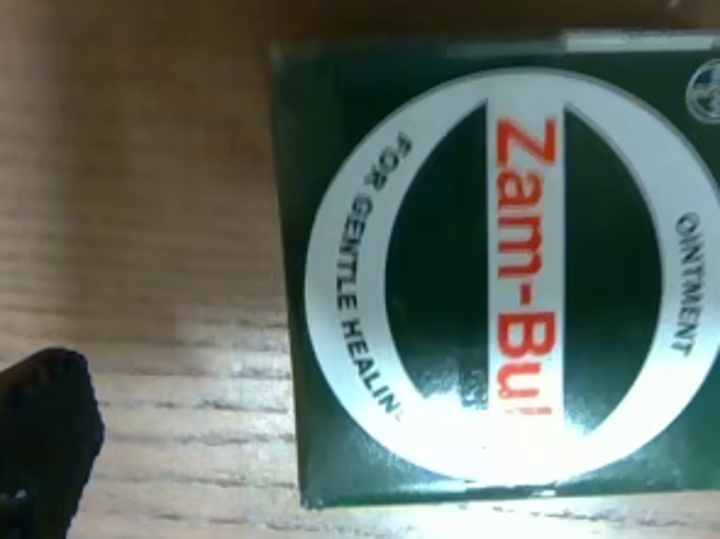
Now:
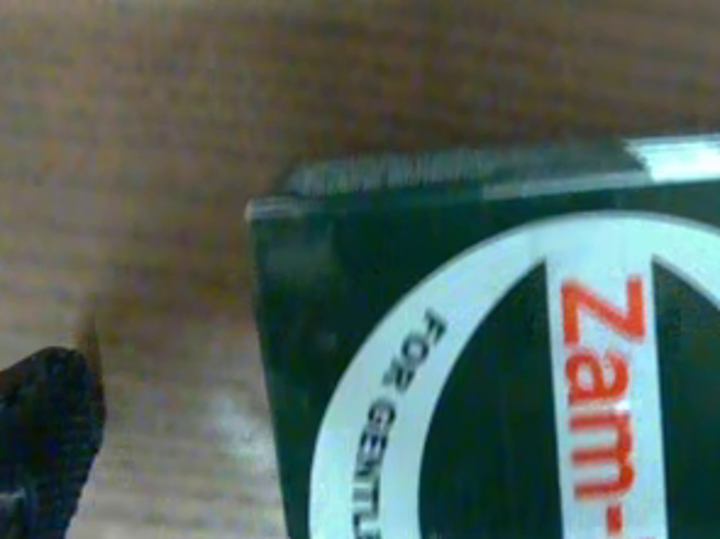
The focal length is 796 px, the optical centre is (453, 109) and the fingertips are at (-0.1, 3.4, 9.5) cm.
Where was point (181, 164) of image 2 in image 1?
[185, 61]
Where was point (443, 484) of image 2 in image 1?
[403, 260]
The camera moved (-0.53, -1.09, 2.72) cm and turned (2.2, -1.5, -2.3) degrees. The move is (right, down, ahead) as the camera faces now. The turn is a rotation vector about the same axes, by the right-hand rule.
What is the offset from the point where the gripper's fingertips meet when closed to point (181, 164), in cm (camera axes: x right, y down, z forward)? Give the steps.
In image 1: (185, 61)
Lens distortion: small
Corrected for the turn = (185, 61) rotated by (-2.2, 1.5, 2.3) degrees = (210, 82)
Shift in y = 82 - 164 = -82 px
Pixels from centre = 82 - 109 = -27 px
Depth = (focal length · move down - pixels from centre · move ahead) / shift = (796 · (-1.09) - (-27) · 2.72) / (-82) = (-867.64 - (-73.44)) / (-82) = -794.2 / (-82) = 9.7 cm
Right of the camera = (x - centre x) · depth / focal length = (181 - 453) · 9.7 / 796 = -3.3 cm
Down from the camera = (y - centre y) · depth / focal length = (164 - 109) · 9.7 / 796 = 0.7 cm
Offset = (right, down, depth) - fingertips = (-3.3, 0.7, 9.7) - (-0.1, 3.4, 9.5) = (-3.2, -2.7, 0.2) cm
Between the fingers? no
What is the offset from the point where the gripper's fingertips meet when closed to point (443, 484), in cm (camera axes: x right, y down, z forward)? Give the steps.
In image 1: (403, 260)
Lens distortion: small
Corrected for the turn = (403, 260) rotated by (-2.2, 1.5, 2.3) degrees = (417, 290)
Shift in y = 290 - 484 = -194 px
Pixels from centre = 290 - 109 = 181 px
Depth = (focal length · move down - pixels from centre · move ahead) / shift = (796 · (-1.09) - 181 · 2.72) / (-194) = (-867.64 - 492.32) / (-194) = -1359.96 / (-194) = 7.0 cm
Right of the camera = (x - centre x) · depth / focal length = (443 - 453) · 7.0 / 796 = -0.1 cm
Down from the camera = (y - centre y) · depth / focal length = (484 - 109) · 7.0 / 796 = 3.3 cm
Offset = (right, down, depth) - fingertips = (-0.1, 3.3, 7.0) - (-0.1, 3.4, 9.5) = (0.0, -0.1, -2.5) cm
Between the fingers? maybe
